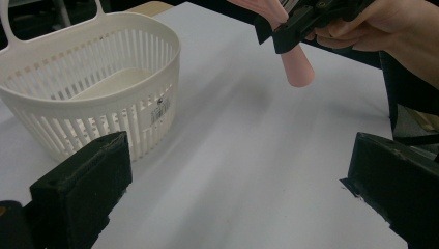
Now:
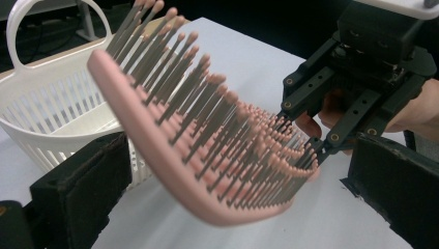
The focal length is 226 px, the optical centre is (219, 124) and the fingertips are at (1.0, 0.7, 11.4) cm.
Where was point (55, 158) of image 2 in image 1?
[60, 127]
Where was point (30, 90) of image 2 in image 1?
[26, 66]
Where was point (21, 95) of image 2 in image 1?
[17, 71]
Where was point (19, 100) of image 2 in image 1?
[15, 75]
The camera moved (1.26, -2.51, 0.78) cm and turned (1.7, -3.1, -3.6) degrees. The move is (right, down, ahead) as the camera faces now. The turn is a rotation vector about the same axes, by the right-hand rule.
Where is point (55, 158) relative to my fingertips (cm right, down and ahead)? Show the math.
In image 1: (60, 127)
Lens distortion: small
Corrected for the turn = (60, 127) rotated by (-1.7, 3.1, 3.6) degrees = (78, 124)
Disparity in y = 124 - 158 = -34 px
Pixels from centre = 124 - 124 = 0 px
Depth = (focal length * move down - pixels from centre * move ahead) / disparity = (226 * (-2.51) - 0 * 0.78) / (-34) = (-567.26 - 0) / (-34) = -567.26 / (-34) = 16.7 cm
Right of the camera ~ -12.3 cm
Down from the camera ~ 2.5 cm
From the fingertips = (right, down, depth) - fingertips = (-12.3, 2.5, 16.7) - (1.0, 0.7, 11.4) = (-13.3, 1.8, 5.3) cm
Between the fingers? no
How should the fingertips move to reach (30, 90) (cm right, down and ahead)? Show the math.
In image 1: (26, 66)
Lens distortion: small
Corrected for the turn = (26, 66) rotated by (-1.7, 3.1, 3.6) degrees = (51, 64)
Disparity in y = 64 - 90 = -26 px
Pixels from centre = 64 - 124 = -60 px
Depth = (focal length * move down - pixels from centre * move ahead) / disparity = (226 * (-2.51) - (-60) * 0.78) / (-26) = (-567.26 - (-46.8)) / (-26) = -520.46 / (-26) = 20.0 cm
Right of the camera ~ -17.0 cm
Down from the camera ~ -3.0 cm
From the fingertips = (right, down, depth) - fingertips = (-17.0, -3.0, 20.0) - (1.0, 0.7, 11.4) = (-18.0, -3.7, 8.6) cm
Between the fingers? no
